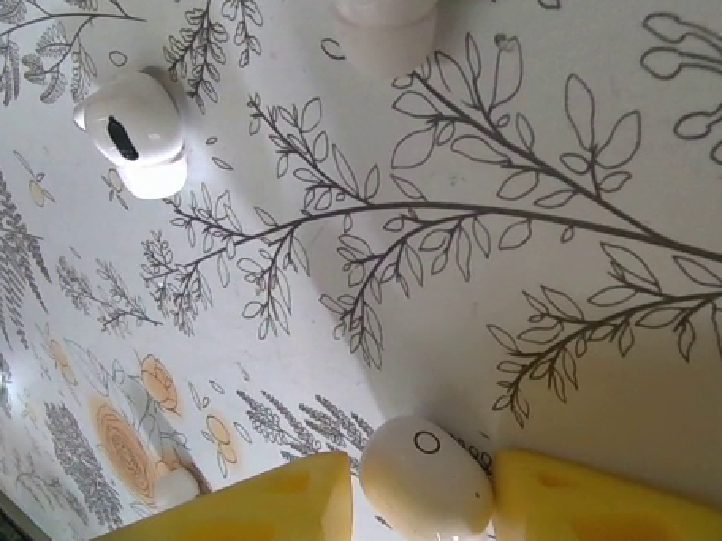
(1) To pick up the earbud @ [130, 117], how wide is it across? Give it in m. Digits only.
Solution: 0.014
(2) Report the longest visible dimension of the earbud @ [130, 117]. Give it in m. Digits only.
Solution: 0.022
